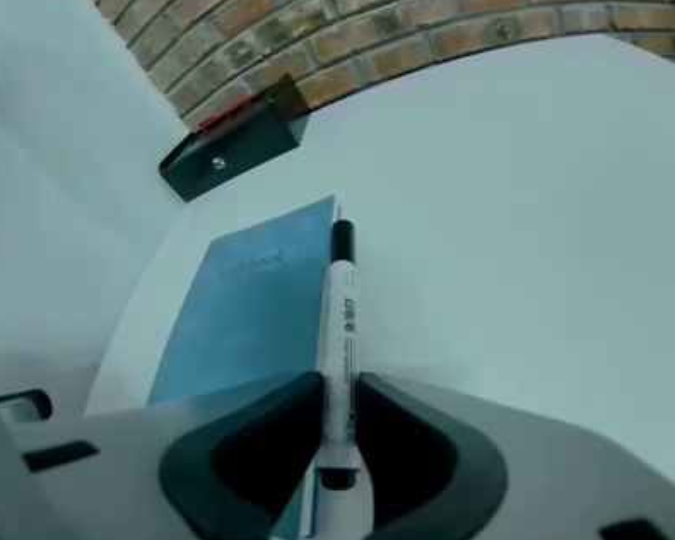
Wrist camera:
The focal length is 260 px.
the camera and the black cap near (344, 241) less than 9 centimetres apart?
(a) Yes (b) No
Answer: b
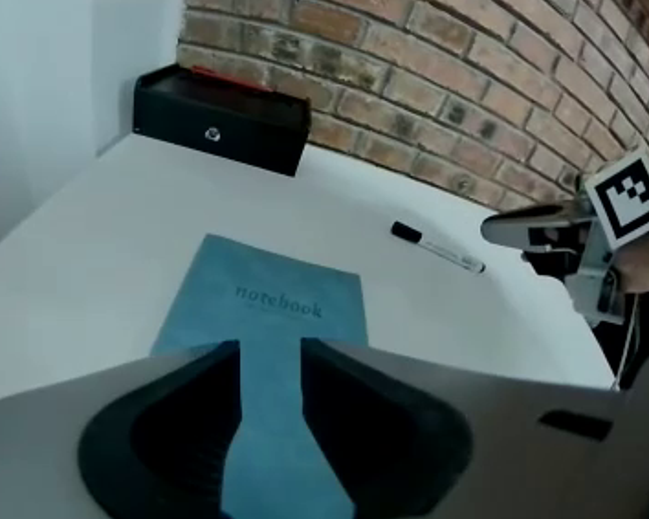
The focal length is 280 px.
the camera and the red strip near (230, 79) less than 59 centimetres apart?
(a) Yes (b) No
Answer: a
